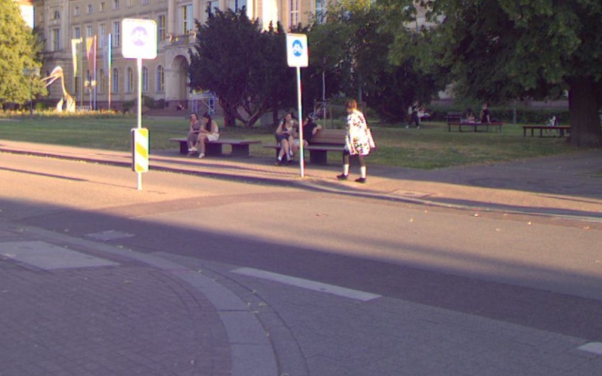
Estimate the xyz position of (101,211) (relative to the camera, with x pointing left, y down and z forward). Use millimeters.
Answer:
(2845, 358, 10532)

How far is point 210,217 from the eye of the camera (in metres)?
10.2

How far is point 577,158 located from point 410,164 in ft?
16.6

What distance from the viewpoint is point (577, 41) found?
22331 millimetres

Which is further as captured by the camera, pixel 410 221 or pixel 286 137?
pixel 286 137

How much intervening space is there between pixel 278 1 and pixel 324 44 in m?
52.9

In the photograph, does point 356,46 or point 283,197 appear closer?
point 283,197

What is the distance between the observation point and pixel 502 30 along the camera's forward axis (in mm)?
25260

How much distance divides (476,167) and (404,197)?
487 cm

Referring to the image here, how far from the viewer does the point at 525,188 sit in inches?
588

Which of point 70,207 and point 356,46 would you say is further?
point 356,46

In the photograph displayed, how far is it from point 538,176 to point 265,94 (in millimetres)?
16287

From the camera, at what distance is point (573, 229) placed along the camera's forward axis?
33.0 ft

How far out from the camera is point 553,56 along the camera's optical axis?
2295cm

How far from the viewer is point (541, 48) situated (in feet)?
75.9

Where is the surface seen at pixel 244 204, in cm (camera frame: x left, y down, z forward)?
(87, 25, 1140)

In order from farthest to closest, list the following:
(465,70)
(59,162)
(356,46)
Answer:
(356,46) → (465,70) → (59,162)

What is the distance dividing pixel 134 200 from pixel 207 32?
20.1 m

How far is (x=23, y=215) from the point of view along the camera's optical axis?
10280mm

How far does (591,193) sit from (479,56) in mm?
12683

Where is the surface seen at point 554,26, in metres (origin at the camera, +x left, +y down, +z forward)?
(-7.03, -4.49, 22.68)

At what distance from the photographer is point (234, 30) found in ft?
101

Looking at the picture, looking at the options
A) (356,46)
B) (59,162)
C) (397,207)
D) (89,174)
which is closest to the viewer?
(397,207)
